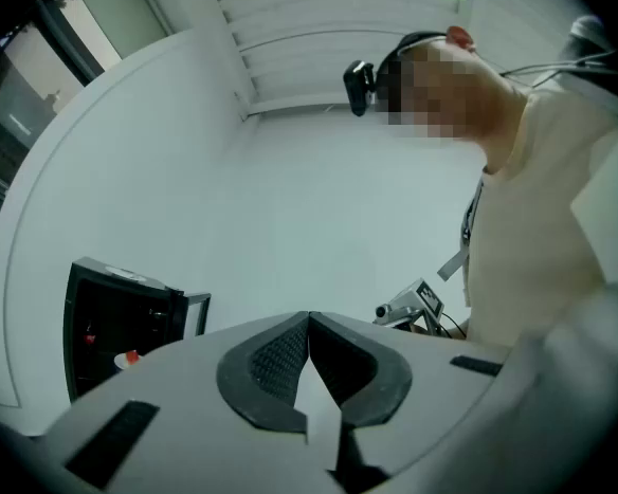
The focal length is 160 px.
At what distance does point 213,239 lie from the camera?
0.914 meters

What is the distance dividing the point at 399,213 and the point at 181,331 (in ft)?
3.759

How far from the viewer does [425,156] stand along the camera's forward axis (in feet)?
3.111

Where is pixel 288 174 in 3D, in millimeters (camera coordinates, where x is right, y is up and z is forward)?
(-140, 498, 1016)

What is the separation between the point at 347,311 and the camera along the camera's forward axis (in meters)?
0.708

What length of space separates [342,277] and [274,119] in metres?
1.612

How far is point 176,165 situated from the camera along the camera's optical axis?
2.426 feet

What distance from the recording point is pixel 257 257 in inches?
33.43

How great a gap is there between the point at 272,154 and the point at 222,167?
0.420 meters

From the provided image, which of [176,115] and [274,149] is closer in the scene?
[176,115]

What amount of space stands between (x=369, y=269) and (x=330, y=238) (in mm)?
253

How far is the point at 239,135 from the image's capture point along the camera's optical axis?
1203 mm

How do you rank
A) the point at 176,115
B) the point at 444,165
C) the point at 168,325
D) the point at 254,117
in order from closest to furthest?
the point at 168,325, the point at 176,115, the point at 444,165, the point at 254,117

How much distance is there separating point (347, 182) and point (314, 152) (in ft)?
1.222

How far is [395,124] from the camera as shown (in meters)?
1.109

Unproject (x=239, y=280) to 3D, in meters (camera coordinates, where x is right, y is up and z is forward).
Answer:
(-0.374, -0.187, 0.816)

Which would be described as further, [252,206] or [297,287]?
[252,206]

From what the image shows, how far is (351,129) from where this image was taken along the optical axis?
1.125 m

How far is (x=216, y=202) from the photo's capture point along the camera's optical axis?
3.325ft

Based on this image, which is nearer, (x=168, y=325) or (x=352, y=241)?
(x=168, y=325)

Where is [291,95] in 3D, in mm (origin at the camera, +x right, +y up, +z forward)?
(-169, 1531, 1220)

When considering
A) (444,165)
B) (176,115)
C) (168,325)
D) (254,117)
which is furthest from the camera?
(254,117)

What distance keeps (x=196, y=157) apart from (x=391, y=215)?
1.330 m
